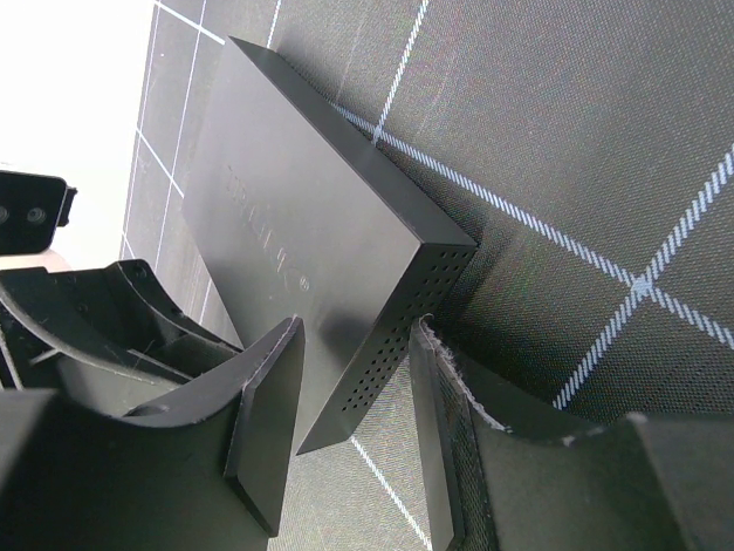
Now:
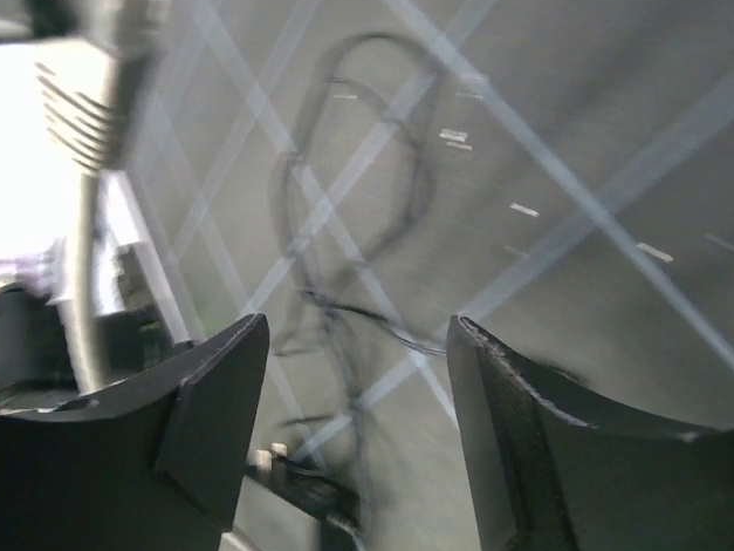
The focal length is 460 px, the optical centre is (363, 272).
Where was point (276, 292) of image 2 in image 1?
out of view
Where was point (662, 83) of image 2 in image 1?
out of view
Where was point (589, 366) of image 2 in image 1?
out of view
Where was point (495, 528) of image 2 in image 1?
on the gripper
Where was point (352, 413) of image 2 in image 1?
out of view
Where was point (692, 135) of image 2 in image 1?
out of view
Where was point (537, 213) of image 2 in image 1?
out of view
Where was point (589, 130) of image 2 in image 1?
out of view
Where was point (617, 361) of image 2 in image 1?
out of view
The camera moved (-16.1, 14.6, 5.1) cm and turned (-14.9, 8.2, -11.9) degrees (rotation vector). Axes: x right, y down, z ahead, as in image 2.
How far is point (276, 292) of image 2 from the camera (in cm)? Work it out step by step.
In image 1: out of view, so can't triangulate
Depth ≈ 31.0 cm
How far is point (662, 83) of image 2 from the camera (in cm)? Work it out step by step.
In image 1: out of view, so can't triangulate
Depth ≈ 15.8 cm
